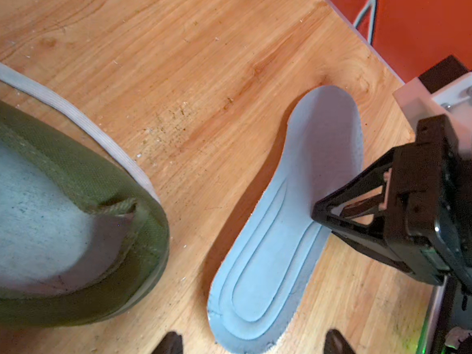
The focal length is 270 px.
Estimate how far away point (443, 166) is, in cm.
14.3
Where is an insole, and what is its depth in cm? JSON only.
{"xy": [261, 277], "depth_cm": 20.3}
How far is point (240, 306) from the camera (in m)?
0.192
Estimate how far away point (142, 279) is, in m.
0.125
